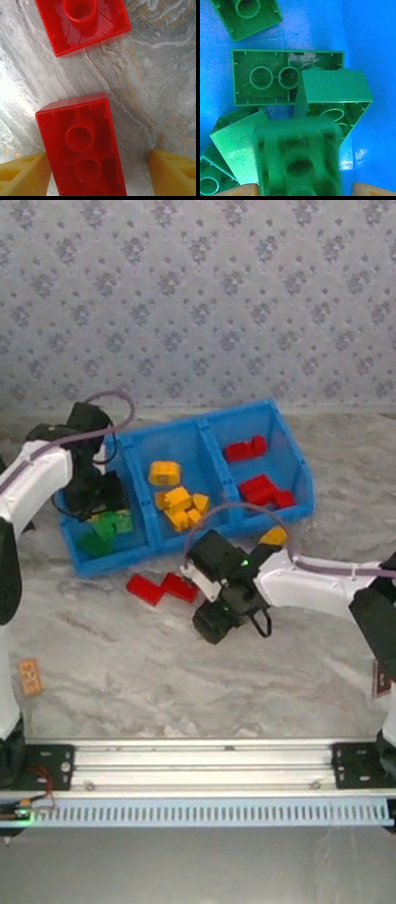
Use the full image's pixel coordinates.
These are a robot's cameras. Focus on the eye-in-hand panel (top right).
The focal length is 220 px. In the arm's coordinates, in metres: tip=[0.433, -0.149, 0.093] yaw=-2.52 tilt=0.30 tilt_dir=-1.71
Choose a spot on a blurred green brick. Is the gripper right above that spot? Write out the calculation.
Blurred green brick: at (300, 180)
Where the gripper would land: (304, 195)
Gap right in the image ≈ -0.004 m
Gap up in the image ≈ 0.013 m
Image right, in the arm's axes = (cos(yaw), sin(yaw)) = (cos(-2.52), sin(-2.52)) = (-0.813, -0.582)
Image up, in the arm's axes = (-sin(yaw), cos(yaw)) = (0.582, -0.813)
Move = gap right × image right + gap up × image up = -0.004 × (-0.813, -0.582) + 0.013 × (0.582, -0.813) = (0.011, -0.008) m
Goal = tip + move = (0.433, -0.149) + (0.011, -0.008) = (0.444, -0.157) m
Distance to move = √(0.011² + (-0.008)²) = 0.014 m
Lined up (within 0.02 m)? 0.014 < 0.02, so yes
